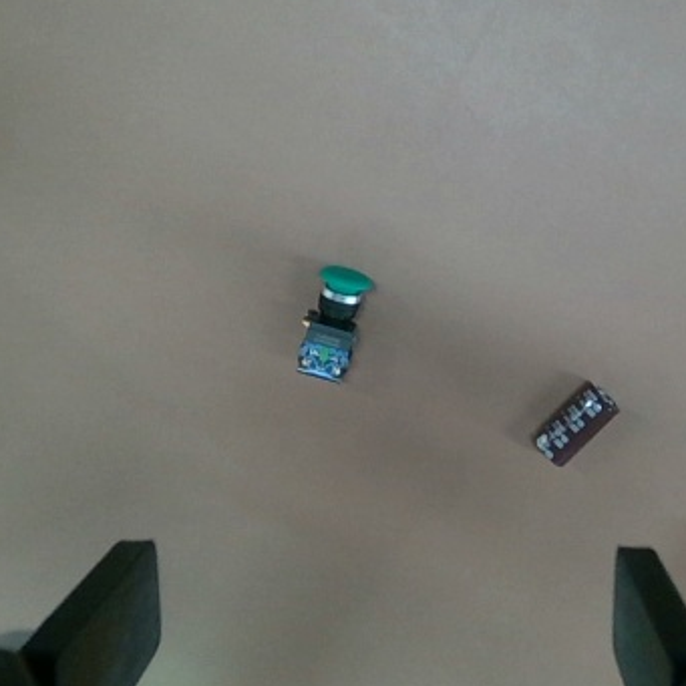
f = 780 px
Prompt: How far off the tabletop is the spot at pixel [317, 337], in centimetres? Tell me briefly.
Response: Its height is 3.1 cm.

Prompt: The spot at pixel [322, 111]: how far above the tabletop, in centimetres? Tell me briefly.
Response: Its height is 0.0 cm.

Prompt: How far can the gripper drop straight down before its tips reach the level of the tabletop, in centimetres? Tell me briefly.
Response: The tips are 42.0 cm up.

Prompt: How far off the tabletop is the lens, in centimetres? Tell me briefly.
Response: It's 57.1 cm up.

